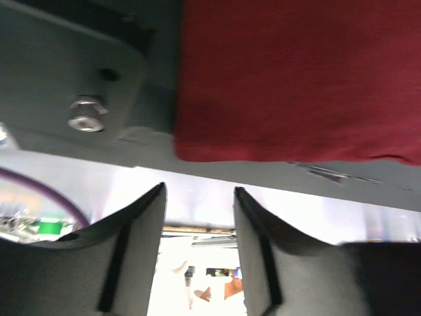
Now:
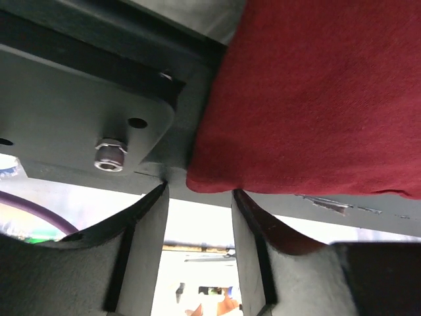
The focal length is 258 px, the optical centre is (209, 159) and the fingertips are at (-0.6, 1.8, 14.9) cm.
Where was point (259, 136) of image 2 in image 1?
[241, 92]
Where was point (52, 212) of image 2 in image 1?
[53, 190]
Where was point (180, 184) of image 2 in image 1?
[169, 152]
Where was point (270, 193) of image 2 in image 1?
[261, 161]
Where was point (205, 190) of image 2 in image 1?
[194, 158]
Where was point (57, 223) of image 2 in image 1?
[60, 202]
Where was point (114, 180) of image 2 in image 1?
[104, 150]
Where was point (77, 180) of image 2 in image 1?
[69, 150]
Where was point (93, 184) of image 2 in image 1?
[85, 155]
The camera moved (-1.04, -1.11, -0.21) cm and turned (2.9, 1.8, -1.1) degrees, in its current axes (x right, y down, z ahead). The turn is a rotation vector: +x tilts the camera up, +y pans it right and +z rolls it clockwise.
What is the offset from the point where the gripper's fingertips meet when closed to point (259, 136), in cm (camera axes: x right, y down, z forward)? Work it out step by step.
In image 1: (241, 92)
Lens distortion: small
Without the rotation = (241, 92) rotated by (-2.9, -1.8, 1.1) degrees = (234, 107)
Parallax in y = 107 − 136 = -29 px
Pixels from centre = 107 − 159 = -52 px
Depth = (focal length × move down − pixels from centre × move ahead) ÷ parallax = (258 × (-1.11) − (-52) × (-0.21)) ÷ (-29) = (-286.38 − 10.92) ÷ (-29) = -297.3 ÷ (-29) = 10.3 cm
Right of the camera = (x − centre x) × depth ÷ focal length = (259 − 209) × 10.3 ÷ 258 = 2.0 cm
Down from the camera = (y − centre y) × depth ÷ focal length = (136 − 159) × 10.3 ÷ 258 = -0.9 cm
From the fingertips = (right, down, depth) − fingertips = (2.0, -0.9, 10.3) − (-0.6, 1.8, 14.9) = (2.6, -2.7, -4.6) cm
Between the fingers? no
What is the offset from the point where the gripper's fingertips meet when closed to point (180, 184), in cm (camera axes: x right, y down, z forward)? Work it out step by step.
In image 1: (169, 152)
Lens distortion: small
Without the rotation = (169, 152) rotated by (-2.9, -1.8, 1.1) degrees = (161, 164)
Parallax in y = 164 − 184 = -20 px
Pixels from centre = 164 − 159 = 5 px
Depth = (focal length × move down − pixels from centre × move ahead) ÷ parallax = (258 × (-1.11) − 5 × (-0.21)) ÷ (-20) = (-286.38 − (-1.05)) ÷ (-20) = -285.33 ÷ (-20) = 14.3 cm
Right of the camera = (x − centre x) × depth ÷ focal length = (180 − 209) × 14.3 ÷ 258 = -1.6 cm
Down from the camera = (y − centre y) × depth ÷ focal length = (184 − 159) × 14.3 ÷ 258 = 1.4 cm
From the fingertips = (right, down, depth) − fingertips = (-1.6, 1.4, 14.3) − (-0.6, 1.8, 14.9) = (-1.0, -0.4, -0.6) cm
Between the fingers? yes
